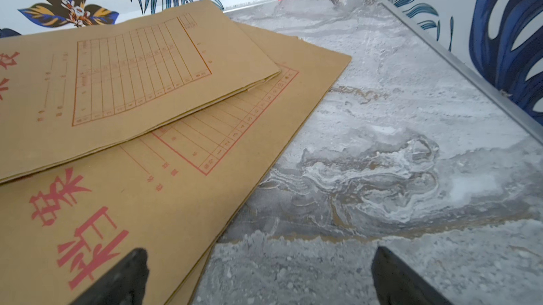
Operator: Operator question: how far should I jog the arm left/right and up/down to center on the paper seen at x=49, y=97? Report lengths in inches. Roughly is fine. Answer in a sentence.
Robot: That's 9 inches left and 0 inches up.
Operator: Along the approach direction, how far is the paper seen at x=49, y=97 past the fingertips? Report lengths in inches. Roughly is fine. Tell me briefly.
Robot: Close to 7 inches.
